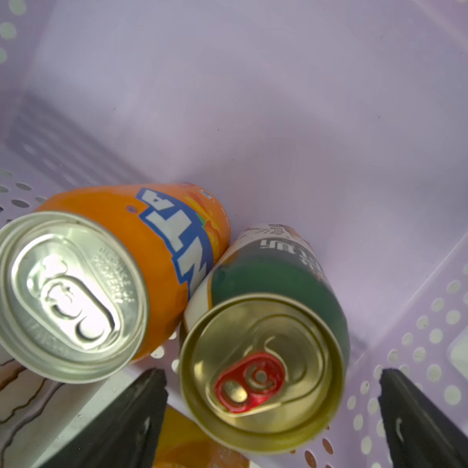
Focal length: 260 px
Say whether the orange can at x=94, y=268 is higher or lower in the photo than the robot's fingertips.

Higher.

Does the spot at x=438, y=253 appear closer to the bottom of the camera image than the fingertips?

No.

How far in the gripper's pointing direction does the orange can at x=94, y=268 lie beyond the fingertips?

0.007 m.

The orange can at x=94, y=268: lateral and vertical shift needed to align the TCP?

Left 0.058 m, then up 0.041 m.

